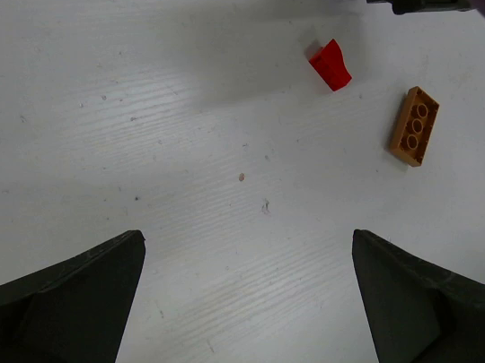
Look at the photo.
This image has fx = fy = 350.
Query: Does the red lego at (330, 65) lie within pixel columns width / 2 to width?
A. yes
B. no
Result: A.
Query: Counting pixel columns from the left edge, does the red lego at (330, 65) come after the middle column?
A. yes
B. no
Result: A.
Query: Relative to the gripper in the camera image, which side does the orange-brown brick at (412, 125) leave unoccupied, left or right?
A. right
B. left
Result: B.
